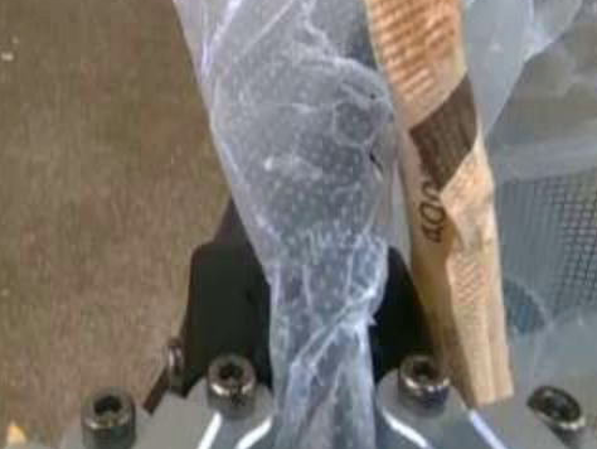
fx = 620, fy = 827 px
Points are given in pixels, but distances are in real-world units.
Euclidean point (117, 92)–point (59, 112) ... 6.7 centimeters
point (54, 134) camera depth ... 55.5 centimeters
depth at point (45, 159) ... 53.7 centimeters
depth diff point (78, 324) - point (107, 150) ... -10.6 centimeters
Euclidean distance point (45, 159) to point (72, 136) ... 3.5 centimeters
